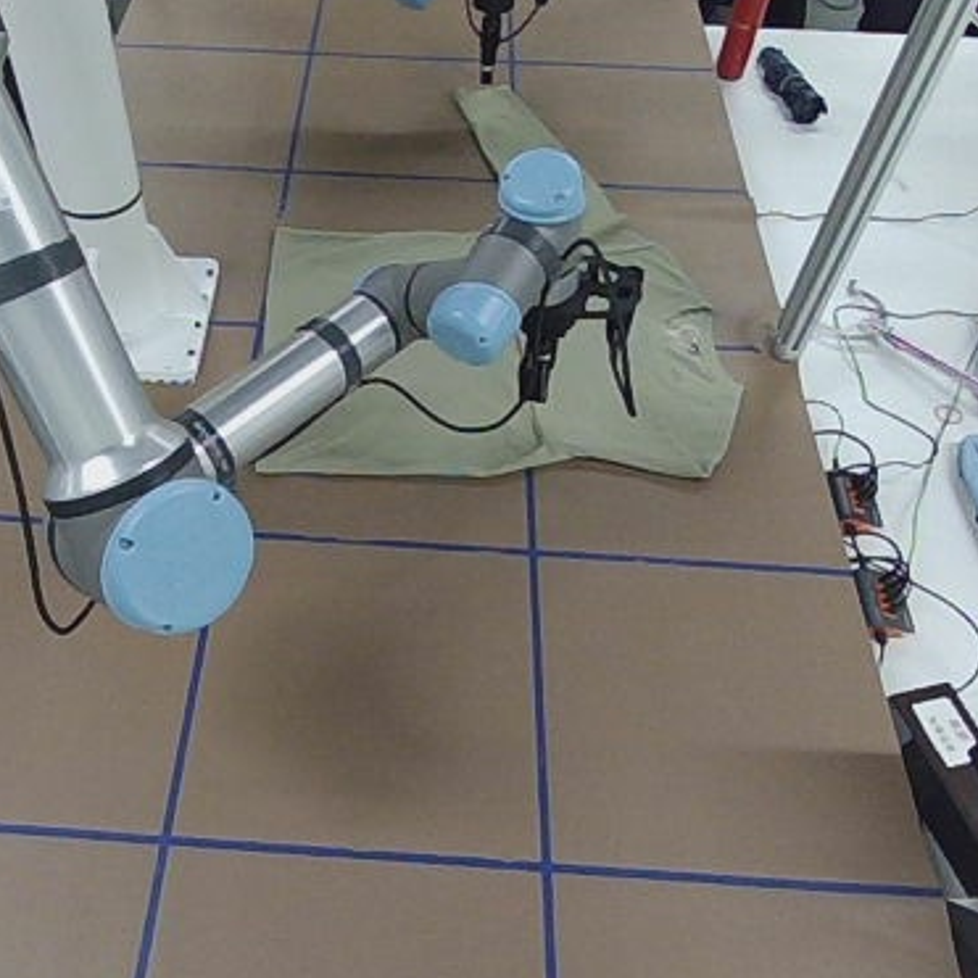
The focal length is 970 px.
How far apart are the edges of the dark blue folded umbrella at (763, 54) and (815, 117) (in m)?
0.229
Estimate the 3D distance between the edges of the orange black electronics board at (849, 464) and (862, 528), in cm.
9.1
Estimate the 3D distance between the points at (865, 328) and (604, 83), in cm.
70.5
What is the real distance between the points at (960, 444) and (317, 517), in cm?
98.5
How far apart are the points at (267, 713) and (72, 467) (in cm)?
50.3
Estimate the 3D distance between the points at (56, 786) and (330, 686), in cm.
32.0
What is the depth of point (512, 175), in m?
0.870
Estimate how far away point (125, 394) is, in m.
0.676
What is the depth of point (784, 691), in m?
1.122
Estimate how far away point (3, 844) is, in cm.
102.0
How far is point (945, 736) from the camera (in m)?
1.132
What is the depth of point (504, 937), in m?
0.967
